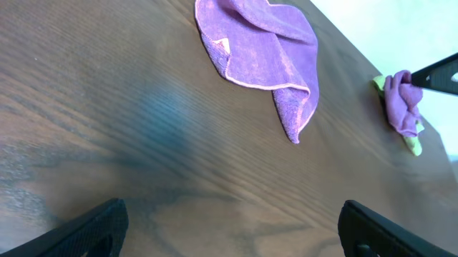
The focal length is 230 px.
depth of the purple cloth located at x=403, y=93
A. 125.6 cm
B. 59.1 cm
B.
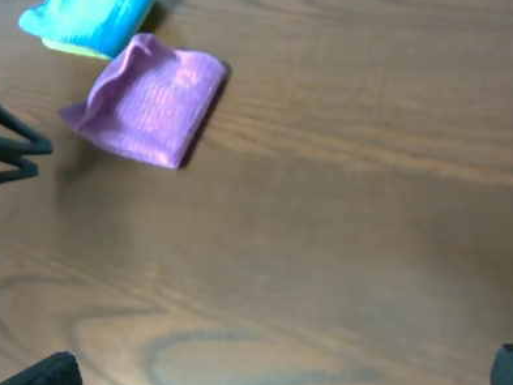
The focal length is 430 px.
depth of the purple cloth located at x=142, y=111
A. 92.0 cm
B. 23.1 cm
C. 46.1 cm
C.
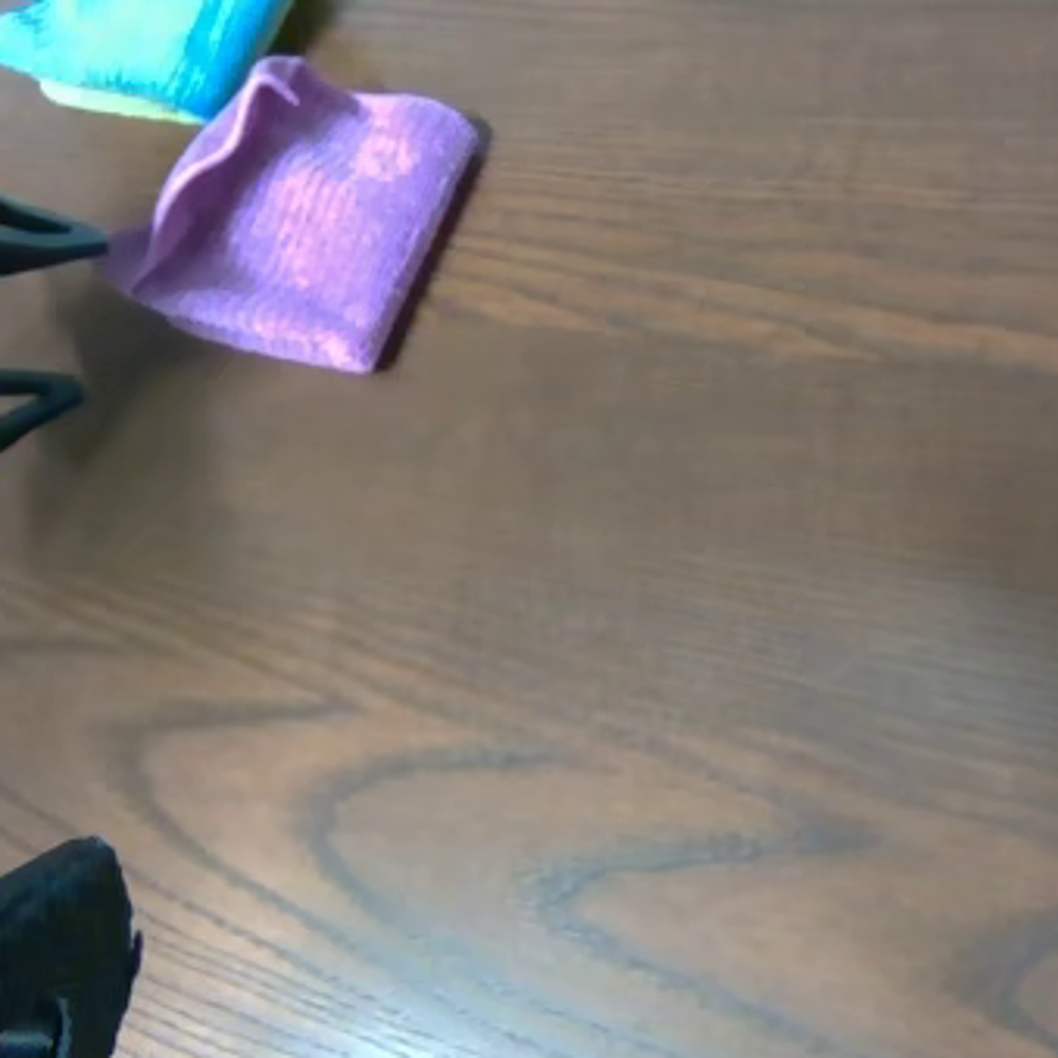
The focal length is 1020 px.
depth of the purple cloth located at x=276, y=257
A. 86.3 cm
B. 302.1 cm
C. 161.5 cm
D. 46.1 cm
D.
